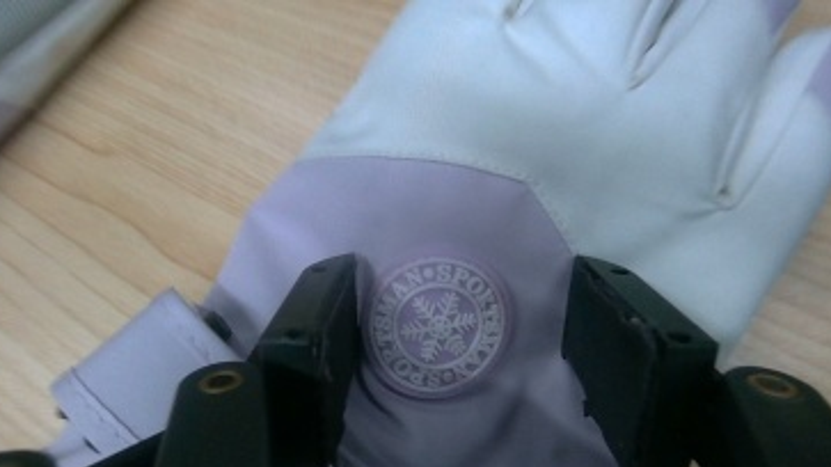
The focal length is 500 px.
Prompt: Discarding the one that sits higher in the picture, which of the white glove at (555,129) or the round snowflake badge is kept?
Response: The round snowflake badge.

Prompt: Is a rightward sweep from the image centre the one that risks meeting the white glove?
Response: Yes.

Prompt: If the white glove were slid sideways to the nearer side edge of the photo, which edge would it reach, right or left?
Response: Right.

